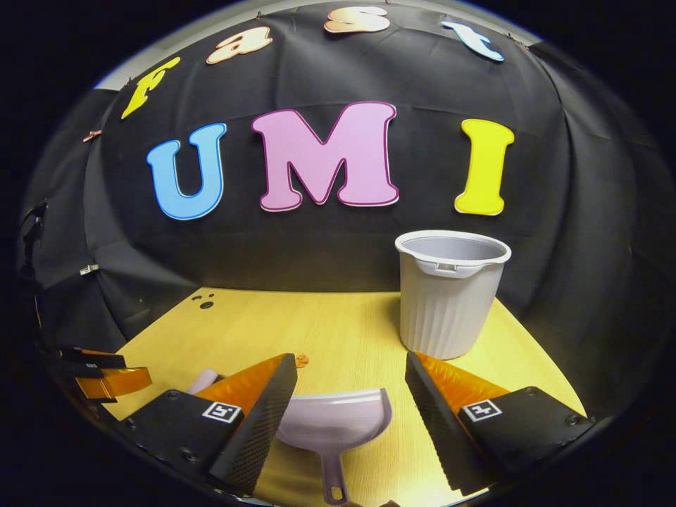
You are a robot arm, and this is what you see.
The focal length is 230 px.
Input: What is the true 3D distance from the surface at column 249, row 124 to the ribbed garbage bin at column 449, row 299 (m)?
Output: I get 0.670 metres.
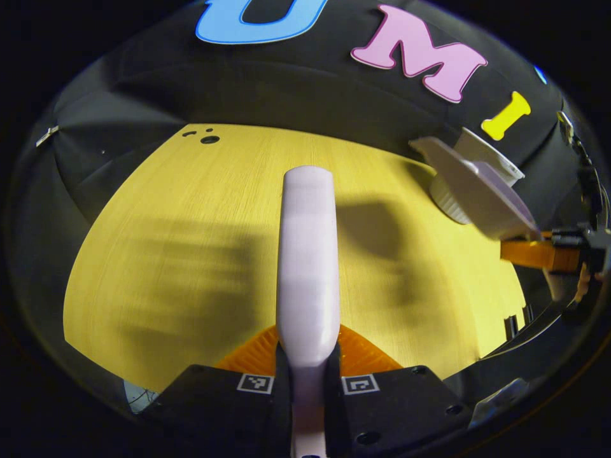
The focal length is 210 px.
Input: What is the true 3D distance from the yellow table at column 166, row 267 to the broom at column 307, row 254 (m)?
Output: I get 0.245 metres.
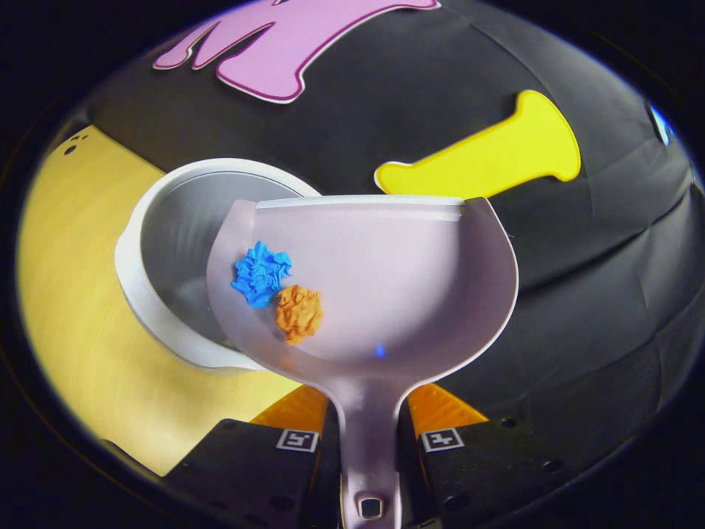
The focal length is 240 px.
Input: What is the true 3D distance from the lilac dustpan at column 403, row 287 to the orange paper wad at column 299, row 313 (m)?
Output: I get 0.073 metres.
